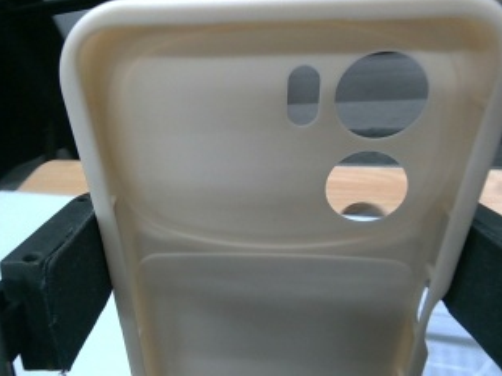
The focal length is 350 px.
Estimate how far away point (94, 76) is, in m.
0.062
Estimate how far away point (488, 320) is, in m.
0.070
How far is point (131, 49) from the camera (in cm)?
6.0
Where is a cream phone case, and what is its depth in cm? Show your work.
Pixel: (281, 213)
Endpoints: (87, 182), (483, 182)
Apparent size = 483 - 87 = 396 px
Actual size: about 7.6 cm
Depth = focal length * actual size / apparent size = 350 * 7.6 / 396 = 6.7 cm
